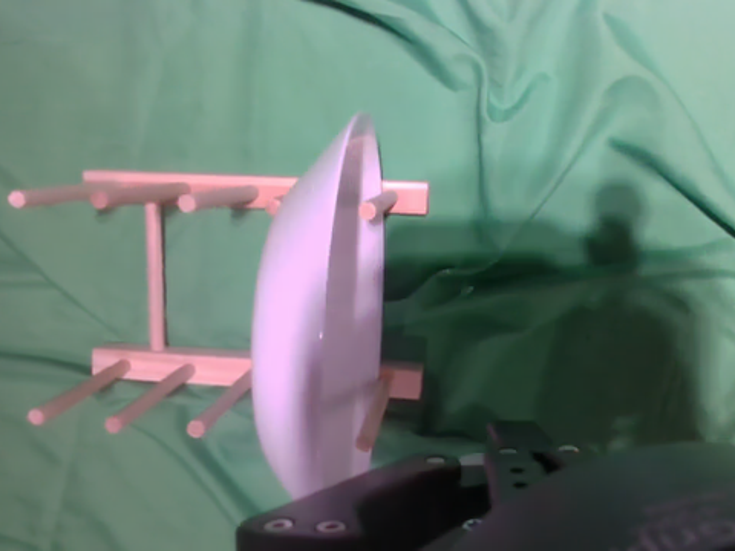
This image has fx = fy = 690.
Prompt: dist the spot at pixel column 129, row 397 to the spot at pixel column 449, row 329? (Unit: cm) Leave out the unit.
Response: 21.5

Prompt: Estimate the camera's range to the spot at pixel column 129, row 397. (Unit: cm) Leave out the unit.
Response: 46.3

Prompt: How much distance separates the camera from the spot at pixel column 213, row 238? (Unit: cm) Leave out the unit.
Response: 44.2

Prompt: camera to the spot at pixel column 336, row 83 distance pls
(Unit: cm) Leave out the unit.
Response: 41.1

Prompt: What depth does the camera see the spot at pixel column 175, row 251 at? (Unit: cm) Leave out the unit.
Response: 44.7

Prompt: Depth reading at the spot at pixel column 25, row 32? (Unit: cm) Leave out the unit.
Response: 43.5

